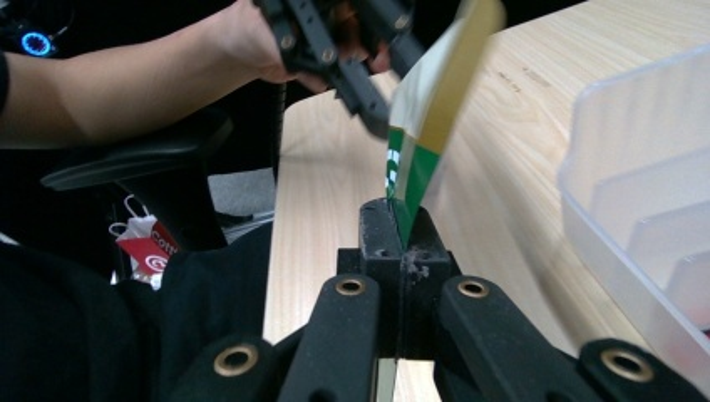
ok so the spot at <225, 190> and the spot at <680, 371>, which one is further away from the camera in this shot
The spot at <225, 190>

Pick the nearer of the spot at <158, 94> and the spot at <82, 324>.
The spot at <82, 324>

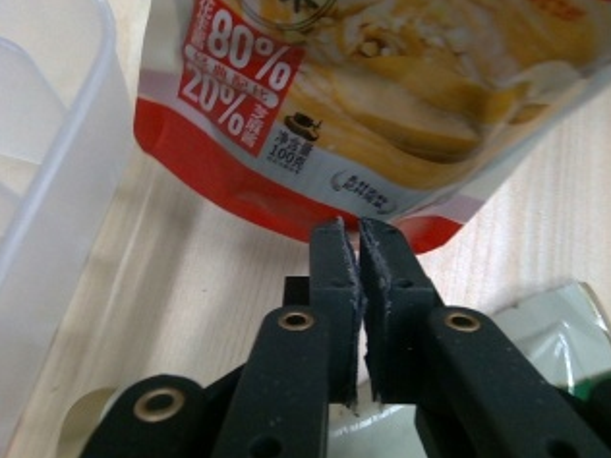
ok so the spot at <335, 317> and the spot at <159, 261>, which one is further away from the camera in this shot
The spot at <159, 261>

Pick the nearer of the spot at <91, 412> and the spot at <196, 78>.
The spot at <196, 78>

